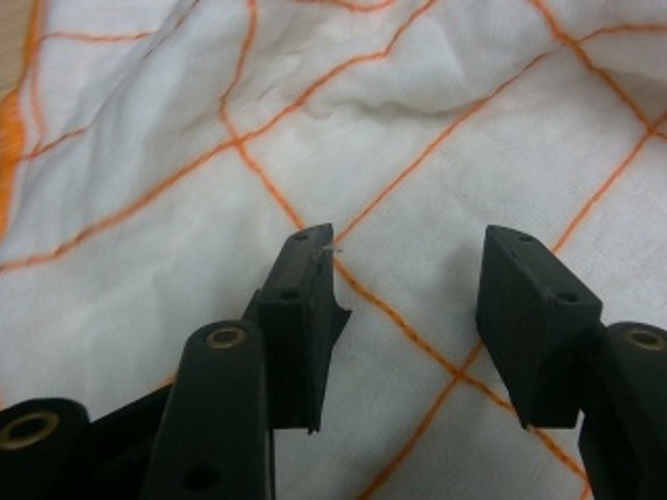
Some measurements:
How far back from the lens is the spot at pixel <517, 244>? -> The depth is 8.3 cm.
Which is the more distant of the spot at pixel <67, 394> and the spot at pixel <19, 76>? -> I think the spot at pixel <19, 76>.
Does the spot at pixel <355, 365> sit beyond the 20 cm mark from the camera? -> no
What's the distance between the spot at pixel <19, 76> and the spot at pixel <48, 357>? -> It's about 10.2 cm.
What's the camera depth reading for the spot at pixel <405, 336>? -> It's 10.7 cm away.
Relative to the spot at pixel <48, 357>, how far back does the spot at pixel <390, 76> sit? -> Estimated 3.2 cm.
Could you work out the distance between the spot at pixel <67, 394> and the spot at pixel <390, 76>? -> Roughly 11.8 cm in a straight line.
